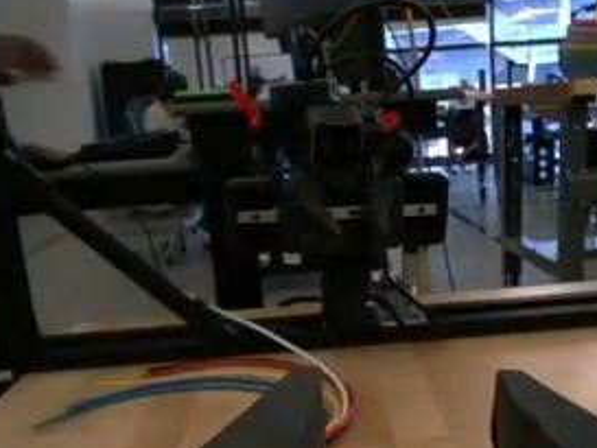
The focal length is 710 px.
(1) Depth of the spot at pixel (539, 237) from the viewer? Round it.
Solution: 296 centimeters.
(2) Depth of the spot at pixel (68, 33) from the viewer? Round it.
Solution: 590 centimeters.
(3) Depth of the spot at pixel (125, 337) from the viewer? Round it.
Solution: 81 centimeters.
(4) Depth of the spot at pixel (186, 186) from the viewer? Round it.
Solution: 107 centimeters.
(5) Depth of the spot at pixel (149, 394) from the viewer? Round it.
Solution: 68 centimeters.
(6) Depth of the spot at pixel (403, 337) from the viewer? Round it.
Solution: 76 centimeters.
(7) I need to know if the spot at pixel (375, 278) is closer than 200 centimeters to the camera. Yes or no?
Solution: Yes.
